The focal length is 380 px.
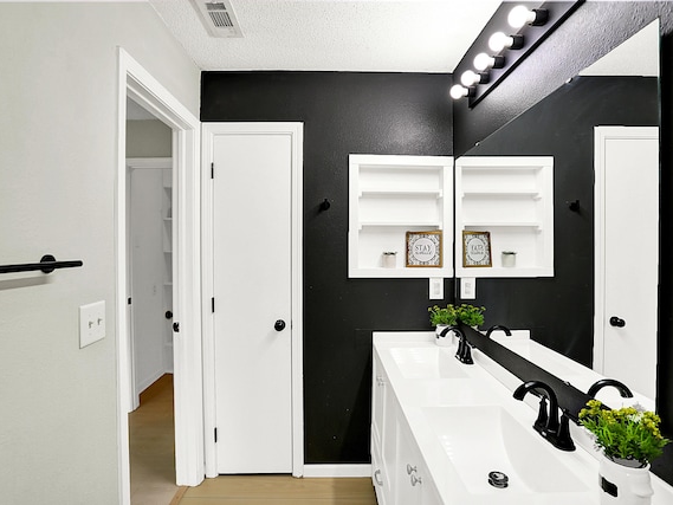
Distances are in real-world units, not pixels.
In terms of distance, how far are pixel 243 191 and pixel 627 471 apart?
2.15 m

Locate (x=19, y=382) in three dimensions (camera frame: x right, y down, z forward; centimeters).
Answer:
(-80, 33, 95)

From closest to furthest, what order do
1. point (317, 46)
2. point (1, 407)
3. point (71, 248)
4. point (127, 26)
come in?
point (1, 407)
point (71, 248)
point (127, 26)
point (317, 46)

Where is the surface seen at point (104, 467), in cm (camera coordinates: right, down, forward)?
(-81, 75, 131)

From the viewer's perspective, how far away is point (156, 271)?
3777 millimetres

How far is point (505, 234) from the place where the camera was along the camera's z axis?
1.84 meters

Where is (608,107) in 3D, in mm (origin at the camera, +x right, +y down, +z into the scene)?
(783, -418, 1090)

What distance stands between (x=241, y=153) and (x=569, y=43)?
69.3 inches

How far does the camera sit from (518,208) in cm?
169

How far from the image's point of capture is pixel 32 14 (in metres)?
1.01

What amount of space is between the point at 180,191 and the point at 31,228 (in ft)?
4.25

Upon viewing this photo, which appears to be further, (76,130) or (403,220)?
(403,220)

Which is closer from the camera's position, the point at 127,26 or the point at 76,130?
the point at 76,130

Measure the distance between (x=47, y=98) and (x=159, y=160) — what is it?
2.44 metres

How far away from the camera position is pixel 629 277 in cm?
102

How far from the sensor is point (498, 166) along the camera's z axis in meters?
1.83

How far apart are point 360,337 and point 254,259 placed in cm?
83

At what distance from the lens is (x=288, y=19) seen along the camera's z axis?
1804 millimetres

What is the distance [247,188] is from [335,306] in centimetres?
93

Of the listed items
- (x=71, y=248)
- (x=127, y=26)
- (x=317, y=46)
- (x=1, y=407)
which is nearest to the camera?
(x=1, y=407)

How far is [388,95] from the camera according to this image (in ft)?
7.84

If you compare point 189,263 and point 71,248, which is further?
point 189,263

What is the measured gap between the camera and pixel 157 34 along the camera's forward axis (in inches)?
68.7
